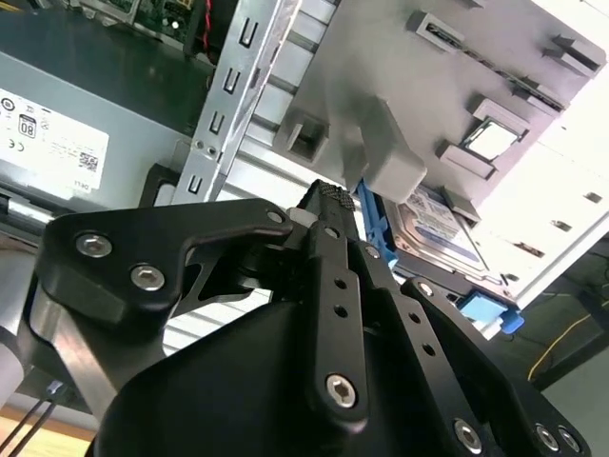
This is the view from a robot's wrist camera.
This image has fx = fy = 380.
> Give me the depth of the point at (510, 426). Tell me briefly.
Maybe 8.2 cm.
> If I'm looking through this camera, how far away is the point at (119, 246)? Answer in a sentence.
Its depth is about 7.6 cm.
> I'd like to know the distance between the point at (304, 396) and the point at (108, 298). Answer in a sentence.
That's roughly 3.8 cm.
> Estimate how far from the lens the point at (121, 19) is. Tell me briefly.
Around 27.9 cm.
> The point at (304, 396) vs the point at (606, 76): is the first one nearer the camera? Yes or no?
yes
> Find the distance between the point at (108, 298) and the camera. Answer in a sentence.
It's roughly 6.6 cm from the lens.
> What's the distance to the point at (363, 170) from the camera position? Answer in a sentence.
I'd estimate 33.4 cm.
